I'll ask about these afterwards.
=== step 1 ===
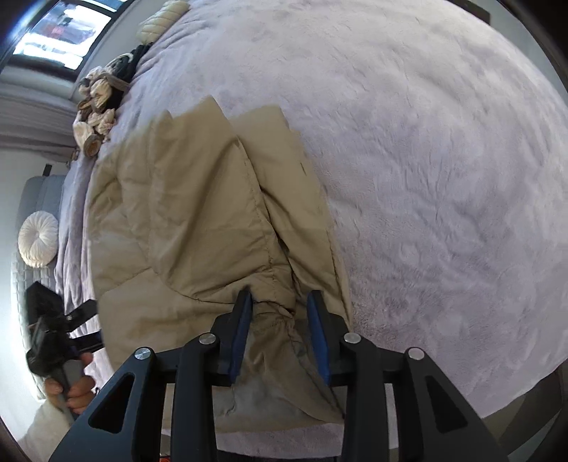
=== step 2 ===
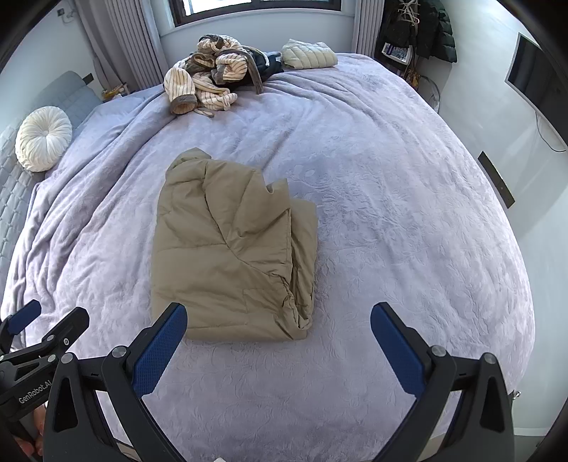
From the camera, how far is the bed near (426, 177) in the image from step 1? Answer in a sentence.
The depth is 0.129 m.
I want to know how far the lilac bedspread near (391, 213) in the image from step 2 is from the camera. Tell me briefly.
Roughly 0.430 m.
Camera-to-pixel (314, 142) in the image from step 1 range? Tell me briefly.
0.180 m, roughly.
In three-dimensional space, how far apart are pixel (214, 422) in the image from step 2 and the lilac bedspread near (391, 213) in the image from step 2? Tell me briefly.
Estimated: 0.533 m.
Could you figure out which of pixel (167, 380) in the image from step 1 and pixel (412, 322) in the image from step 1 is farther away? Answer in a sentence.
The farther one is pixel (412, 322) in the image from step 1.
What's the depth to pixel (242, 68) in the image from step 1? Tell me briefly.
Somewhere near 0.241 m.
